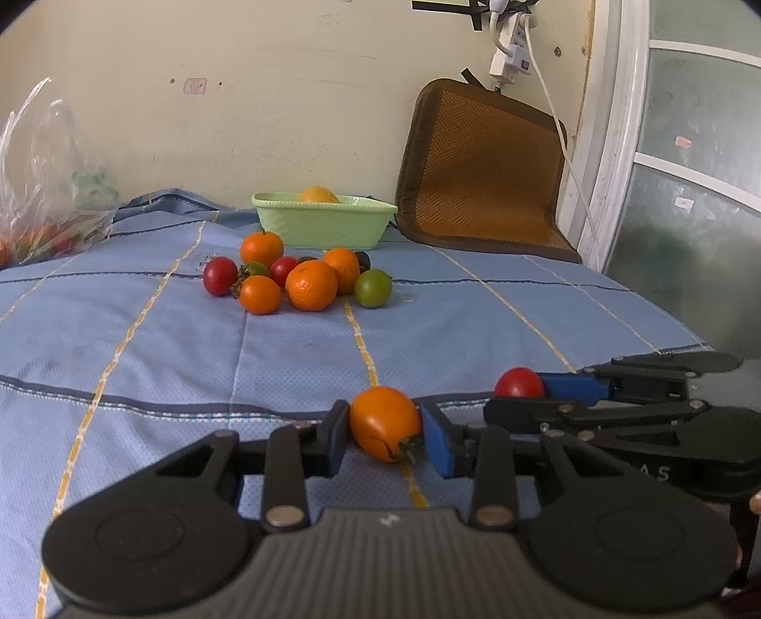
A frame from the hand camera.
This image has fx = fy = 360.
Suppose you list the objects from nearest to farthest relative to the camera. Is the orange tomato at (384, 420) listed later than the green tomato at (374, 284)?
no
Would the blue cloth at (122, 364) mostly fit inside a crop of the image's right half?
no
